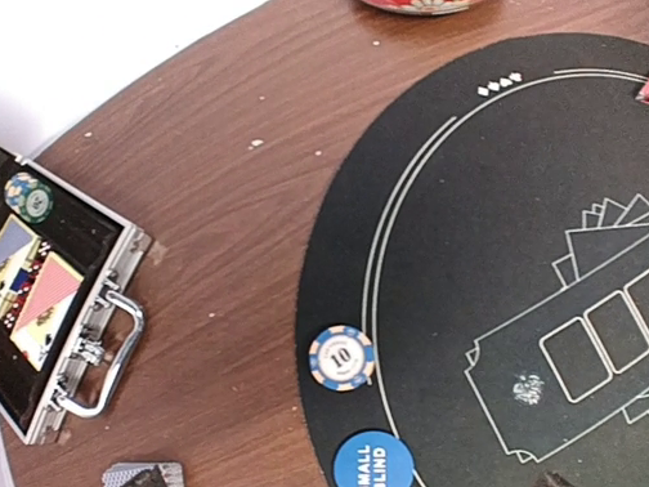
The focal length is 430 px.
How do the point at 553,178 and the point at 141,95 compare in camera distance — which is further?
the point at 141,95

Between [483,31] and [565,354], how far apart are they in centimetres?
27.7

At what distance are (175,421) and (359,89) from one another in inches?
11.57

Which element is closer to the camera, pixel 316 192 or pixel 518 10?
pixel 316 192

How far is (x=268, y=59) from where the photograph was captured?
0.380m

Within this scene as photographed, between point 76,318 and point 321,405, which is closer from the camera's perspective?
point 321,405

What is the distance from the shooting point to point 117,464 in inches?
10.75

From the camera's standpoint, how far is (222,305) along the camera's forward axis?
0.993 ft

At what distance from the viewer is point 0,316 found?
0.332 metres

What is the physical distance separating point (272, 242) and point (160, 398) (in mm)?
143

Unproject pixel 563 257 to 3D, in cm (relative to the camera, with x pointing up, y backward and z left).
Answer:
(-0.7, -25.3, -15.6)

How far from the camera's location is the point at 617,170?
263 millimetres

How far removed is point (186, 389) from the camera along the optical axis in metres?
0.288

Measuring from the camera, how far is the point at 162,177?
36.1 cm

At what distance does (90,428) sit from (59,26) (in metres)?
0.387

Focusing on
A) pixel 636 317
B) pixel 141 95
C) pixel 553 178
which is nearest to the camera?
pixel 636 317

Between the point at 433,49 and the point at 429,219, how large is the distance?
162mm

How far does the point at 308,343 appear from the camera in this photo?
0.904 feet

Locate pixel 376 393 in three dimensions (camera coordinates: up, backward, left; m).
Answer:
(-0.092, -0.253, -0.032)

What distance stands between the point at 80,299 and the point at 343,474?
0.233 metres

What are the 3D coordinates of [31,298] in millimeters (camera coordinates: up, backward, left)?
(-44, -326, 263)

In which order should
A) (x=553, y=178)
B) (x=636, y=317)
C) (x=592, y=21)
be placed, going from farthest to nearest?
(x=592, y=21) → (x=553, y=178) → (x=636, y=317)

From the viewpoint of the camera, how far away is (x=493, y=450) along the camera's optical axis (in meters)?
0.224
